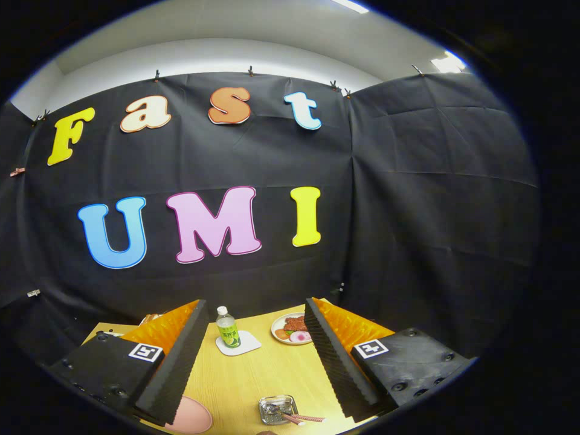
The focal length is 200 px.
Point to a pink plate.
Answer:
[193,417]

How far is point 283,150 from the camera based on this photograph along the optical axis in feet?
2.815

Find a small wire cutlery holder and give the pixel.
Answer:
[277,408]

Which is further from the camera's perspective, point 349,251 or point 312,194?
point 349,251

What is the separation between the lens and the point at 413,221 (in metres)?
0.764

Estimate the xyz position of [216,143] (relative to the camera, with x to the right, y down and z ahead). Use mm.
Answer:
(-291, -357, 727)

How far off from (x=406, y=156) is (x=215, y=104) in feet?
2.943

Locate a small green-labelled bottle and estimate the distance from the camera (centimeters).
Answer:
(227, 328), 49.2 centimeters

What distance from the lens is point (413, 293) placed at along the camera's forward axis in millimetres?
727

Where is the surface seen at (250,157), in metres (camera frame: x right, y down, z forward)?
(-0.160, -0.292, 0.794)

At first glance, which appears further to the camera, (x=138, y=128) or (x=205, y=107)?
(x=205, y=107)

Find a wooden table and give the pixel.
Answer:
[258,374]

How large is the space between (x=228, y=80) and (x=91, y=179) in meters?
0.820

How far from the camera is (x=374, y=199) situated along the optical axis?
3.050ft

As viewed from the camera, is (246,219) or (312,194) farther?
(312,194)

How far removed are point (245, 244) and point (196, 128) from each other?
0.610 metres

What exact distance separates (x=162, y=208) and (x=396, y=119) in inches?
45.51

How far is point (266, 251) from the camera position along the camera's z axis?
33.23 inches

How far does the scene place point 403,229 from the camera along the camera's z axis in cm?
80.6

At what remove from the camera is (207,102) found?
0.685m

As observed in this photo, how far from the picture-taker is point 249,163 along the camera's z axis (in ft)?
2.605
